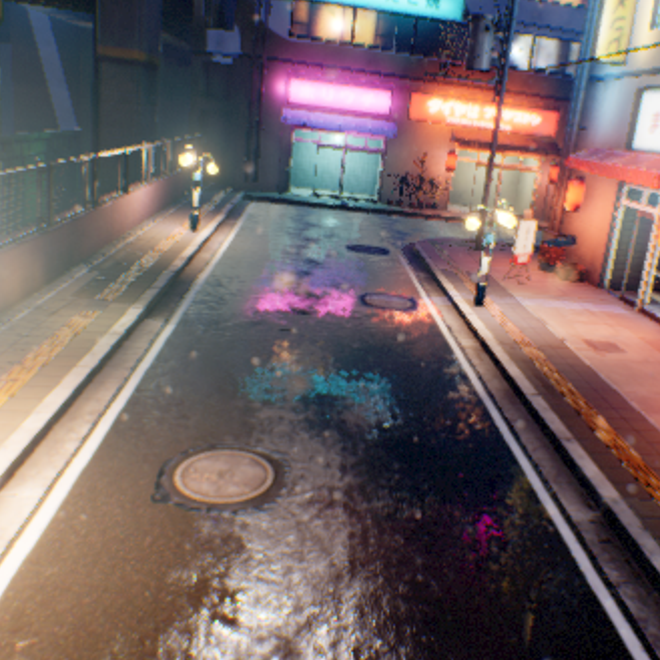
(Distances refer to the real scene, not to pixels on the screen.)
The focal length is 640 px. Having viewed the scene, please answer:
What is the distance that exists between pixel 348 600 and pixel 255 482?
198 centimetres

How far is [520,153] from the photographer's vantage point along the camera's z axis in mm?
28375

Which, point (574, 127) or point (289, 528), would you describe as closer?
point (289, 528)

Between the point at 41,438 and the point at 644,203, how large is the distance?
14.1 meters

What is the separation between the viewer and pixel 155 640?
5.19 meters

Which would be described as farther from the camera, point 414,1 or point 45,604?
point 414,1

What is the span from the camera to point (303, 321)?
12683 millimetres

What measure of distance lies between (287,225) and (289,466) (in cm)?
1607

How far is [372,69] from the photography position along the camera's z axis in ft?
90.8

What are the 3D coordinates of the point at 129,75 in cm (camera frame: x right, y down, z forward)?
(-716, -930, 2355)

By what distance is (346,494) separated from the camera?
716cm

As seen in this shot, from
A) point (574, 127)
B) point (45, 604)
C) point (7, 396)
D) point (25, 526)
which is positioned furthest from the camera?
point (574, 127)

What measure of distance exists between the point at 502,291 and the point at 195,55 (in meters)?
21.2

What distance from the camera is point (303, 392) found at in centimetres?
958

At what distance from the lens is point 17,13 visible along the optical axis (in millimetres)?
51656

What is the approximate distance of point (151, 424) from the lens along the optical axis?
8356mm

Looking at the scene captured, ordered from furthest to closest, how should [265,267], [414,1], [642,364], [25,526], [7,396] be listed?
[414,1] → [265,267] → [642,364] → [7,396] → [25,526]

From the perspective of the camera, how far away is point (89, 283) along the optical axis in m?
13.1

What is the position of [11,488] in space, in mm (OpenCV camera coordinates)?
(-3087, 1520, 6881)

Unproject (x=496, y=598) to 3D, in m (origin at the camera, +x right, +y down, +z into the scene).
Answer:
(1.50, 2.36, 5.76)

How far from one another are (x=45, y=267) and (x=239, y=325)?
12.3 feet

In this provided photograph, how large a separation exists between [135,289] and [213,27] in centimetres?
2105
